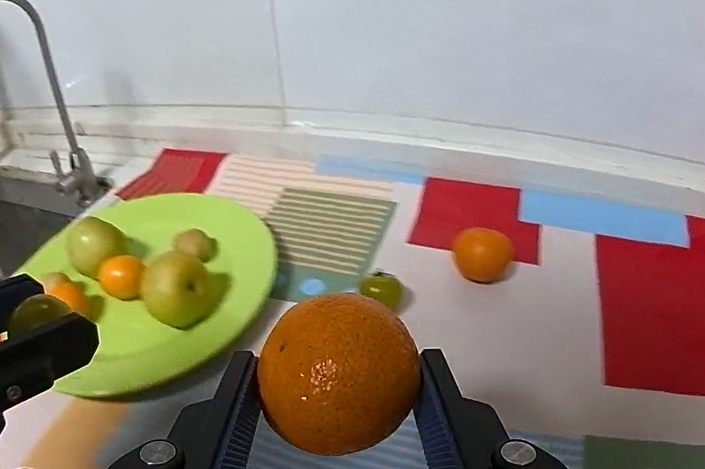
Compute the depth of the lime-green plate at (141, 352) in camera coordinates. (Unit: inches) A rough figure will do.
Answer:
11 inches
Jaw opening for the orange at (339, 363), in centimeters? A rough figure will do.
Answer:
4 centimeters
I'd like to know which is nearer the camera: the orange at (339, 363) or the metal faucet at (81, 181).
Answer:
the orange
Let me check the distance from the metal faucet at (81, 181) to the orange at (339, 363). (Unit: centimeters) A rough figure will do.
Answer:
48 centimeters
